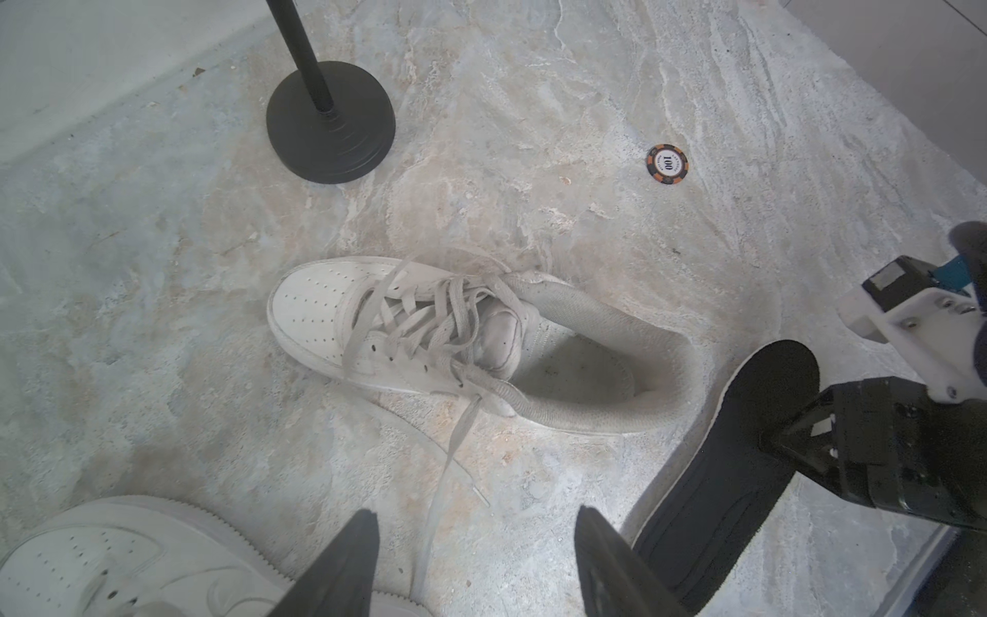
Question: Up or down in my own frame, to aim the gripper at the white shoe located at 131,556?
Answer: down

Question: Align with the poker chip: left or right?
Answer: right

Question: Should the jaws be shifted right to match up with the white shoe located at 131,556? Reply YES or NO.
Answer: NO

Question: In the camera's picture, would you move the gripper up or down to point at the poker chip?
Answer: up

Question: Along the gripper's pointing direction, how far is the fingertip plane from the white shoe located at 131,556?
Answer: roughly 63 millimeters

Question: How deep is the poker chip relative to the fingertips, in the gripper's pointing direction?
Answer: roughly 301 millimeters

